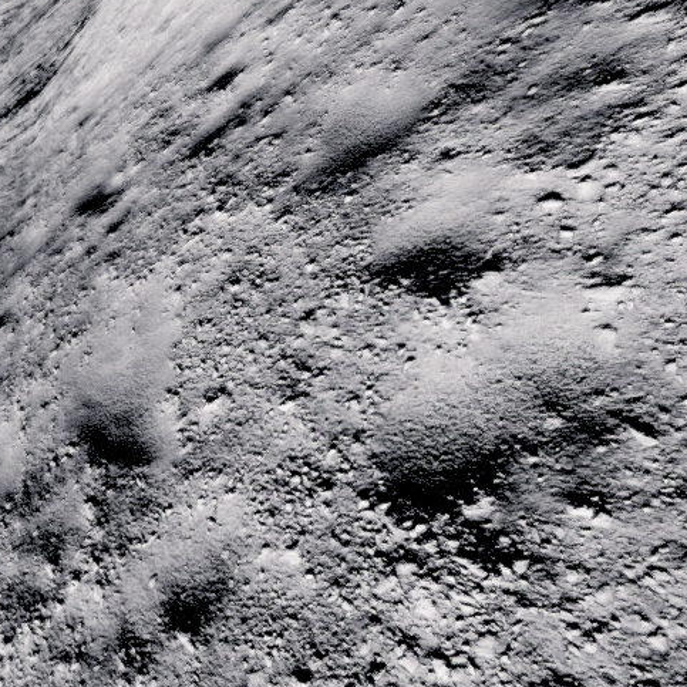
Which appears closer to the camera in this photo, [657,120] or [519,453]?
[519,453]

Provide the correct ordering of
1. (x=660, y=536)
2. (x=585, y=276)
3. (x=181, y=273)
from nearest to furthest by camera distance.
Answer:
1. (x=660, y=536)
2. (x=585, y=276)
3. (x=181, y=273)

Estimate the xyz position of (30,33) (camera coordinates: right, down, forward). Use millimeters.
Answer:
(-20735, -20478, 28712)

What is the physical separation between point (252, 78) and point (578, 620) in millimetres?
5021

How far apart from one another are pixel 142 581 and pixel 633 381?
246 centimetres

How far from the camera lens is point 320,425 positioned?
2232 millimetres

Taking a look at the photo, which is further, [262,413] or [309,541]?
[262,413]

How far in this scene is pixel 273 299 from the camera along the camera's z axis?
9.26 ft

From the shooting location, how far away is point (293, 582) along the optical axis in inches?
76.5

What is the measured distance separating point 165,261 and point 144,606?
256 cm

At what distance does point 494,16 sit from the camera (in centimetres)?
296

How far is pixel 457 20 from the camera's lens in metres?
3.14

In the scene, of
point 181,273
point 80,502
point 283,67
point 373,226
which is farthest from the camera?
point 283,67

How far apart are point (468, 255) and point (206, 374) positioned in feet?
5.56

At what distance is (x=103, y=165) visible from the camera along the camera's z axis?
619 cm

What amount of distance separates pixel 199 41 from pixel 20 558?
6425mm

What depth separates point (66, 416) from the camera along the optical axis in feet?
11.3

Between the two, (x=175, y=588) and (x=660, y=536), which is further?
(x=175, y=588)

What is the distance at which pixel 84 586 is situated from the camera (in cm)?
252

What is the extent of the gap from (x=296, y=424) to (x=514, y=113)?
2010 mm

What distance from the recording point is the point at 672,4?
2.32 metres

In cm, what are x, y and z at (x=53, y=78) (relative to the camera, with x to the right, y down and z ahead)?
(-902, -819, 1351)

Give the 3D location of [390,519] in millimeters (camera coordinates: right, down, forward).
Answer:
(184, 719, 1865)
